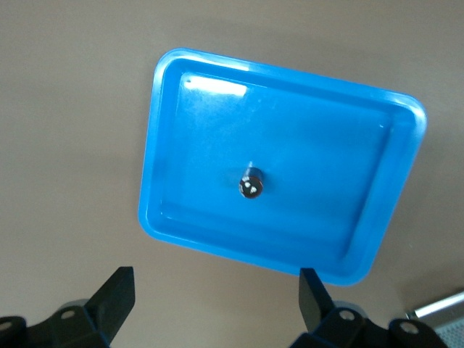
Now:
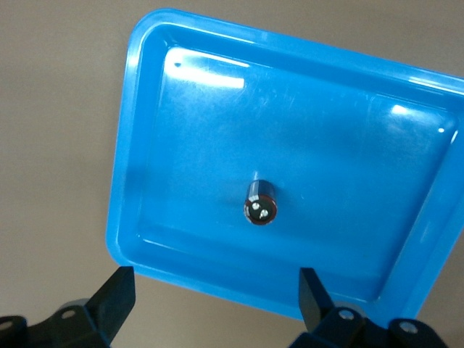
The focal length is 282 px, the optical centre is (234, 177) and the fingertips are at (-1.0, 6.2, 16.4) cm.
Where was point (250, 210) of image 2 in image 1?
[243, 187]
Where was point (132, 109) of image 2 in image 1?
[157, 118]
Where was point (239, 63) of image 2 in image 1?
[234, 83]
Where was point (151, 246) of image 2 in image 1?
[171, 220]
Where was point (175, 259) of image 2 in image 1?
[189, 230]
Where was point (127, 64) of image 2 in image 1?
[153, 86]
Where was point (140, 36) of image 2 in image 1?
[162, 66]
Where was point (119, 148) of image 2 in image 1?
[148, 147]
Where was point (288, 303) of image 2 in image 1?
[274, 260]
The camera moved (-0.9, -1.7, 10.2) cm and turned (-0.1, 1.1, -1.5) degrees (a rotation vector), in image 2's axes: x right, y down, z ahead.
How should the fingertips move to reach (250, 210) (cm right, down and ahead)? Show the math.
In image 1: (243, 187)
Lens distortion: small
Without the rotation = (243, 187) rotated by (0.1, -1.1, 1.5) degrees = (237, 187)
Disparity in y = 187 - 210 = -23 px
Pixels from centre = 187 - 177 = 10 px
Depth = (focal length * move down - pixels from centre * move ahead) / disparity = (282 * (-1.7) - 10 * 10.2) / (-23) = (-479.4 - 102) / (-23) = -581.4 / (-23) = 25.3 cm
Right of the camera = (x - centre x) * depth / focal length = (250 - 234) * 25.3 / 282 = 1.4 cm
Down from the camera = (y - centre y) * depth / focal length = (210 - 177) * 25.3 / 282 = 3.0 cm
Offset = (right, down, depth) - fingertips = (1.4, 3.0, 25.3) - (-1.0, 6.2, 16.4) = (2.4, -3.2, 8.9) cm
Would the fingertips close on that exact spot? no
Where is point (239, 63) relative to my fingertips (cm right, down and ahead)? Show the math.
In image 1: (234, 83)
Lens distortion: small
Without the rotation = (234, 83) rotated by (0.1, -1.1, 1.5) degrees = (231, 82)
Disparity in y = 82 - 63 = 19 px
Pixels from centre = 82 - 177 = -95 px
Depth = (focal length * move down - pixels from centre * move ahead) / disparity = (282 * (-1.7) - (-95) * 10.2) / 19 = (-479.4 - (-969)) / 19 = 489.6 / 19 = 25.8 cm
Right of the camera = (x - centre x) * depth / focal length = (239 - 234) * 25.8 / 282 = 0.5 cm
Down from the camera = (y - centre y) * depth / focal length = (63 - 177) * 25.8 / 282 = -10.4 cm
Offset = (right, down, depth) - fingertips = (0.5, -10.4, 25.8) - (-1.0, 6.2, 16.4) = (1.5, -16.6, 9.4) cm
Would the fingertips close on that exact spot? no
